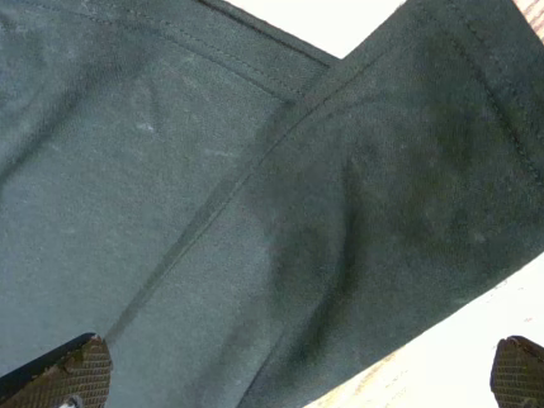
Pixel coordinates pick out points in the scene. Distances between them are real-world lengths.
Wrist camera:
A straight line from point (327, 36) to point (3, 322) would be 252 millimetres long.
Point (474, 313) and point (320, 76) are 110 millimetres apart.
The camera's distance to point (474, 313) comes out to 157 millimetres.
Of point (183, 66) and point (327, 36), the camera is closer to point (327, 36).
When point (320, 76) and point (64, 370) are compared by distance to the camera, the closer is point (64, 370).
